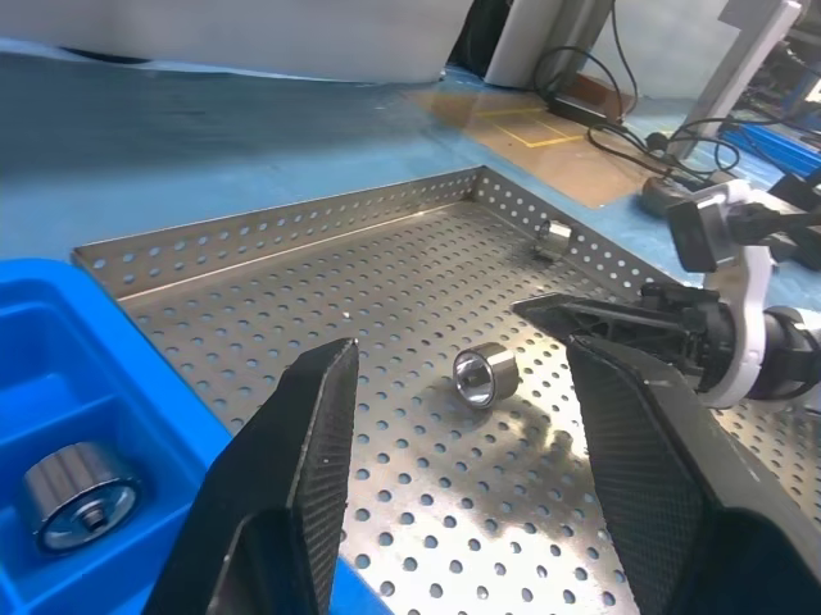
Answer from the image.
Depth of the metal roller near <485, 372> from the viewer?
Approx. 12.5 in.

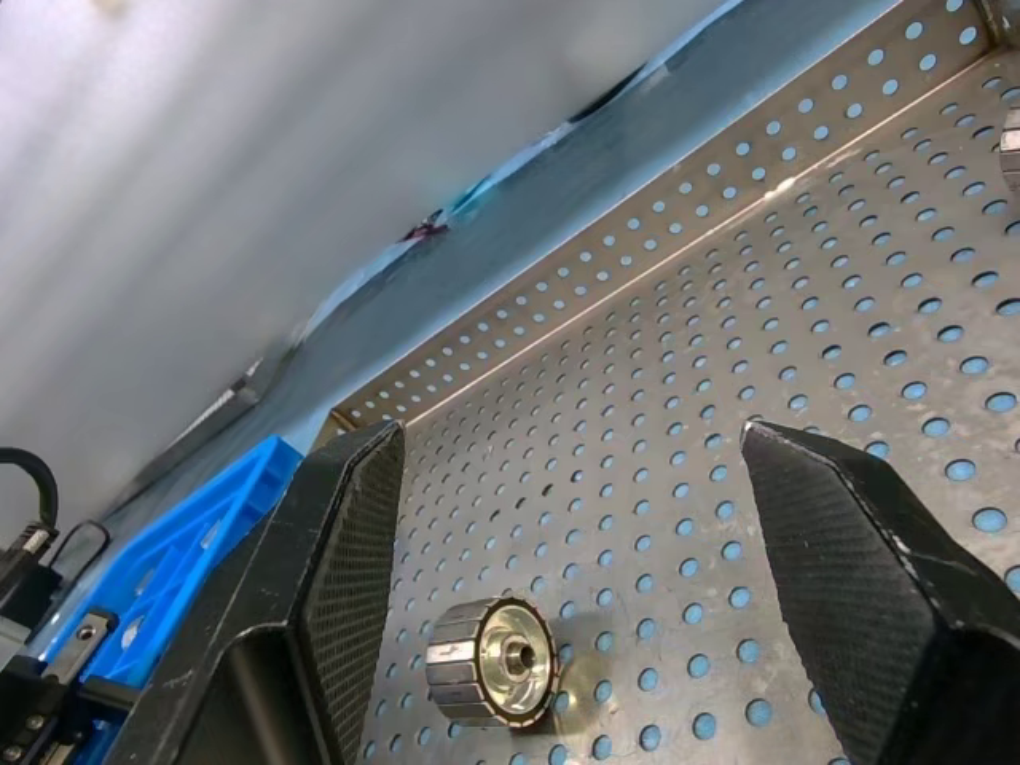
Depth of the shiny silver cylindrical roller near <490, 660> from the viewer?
Approx. 7.0 in.

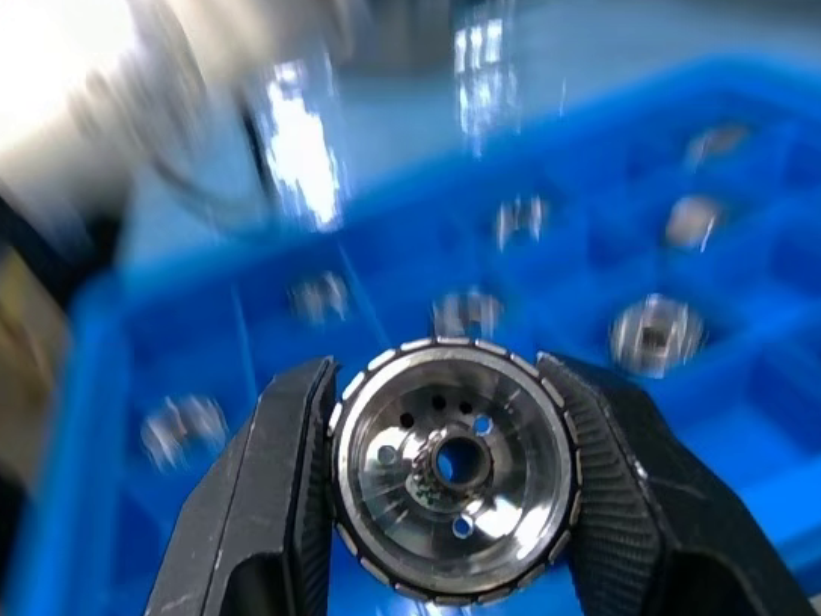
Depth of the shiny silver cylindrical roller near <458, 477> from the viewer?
Approx. 3.3 in.

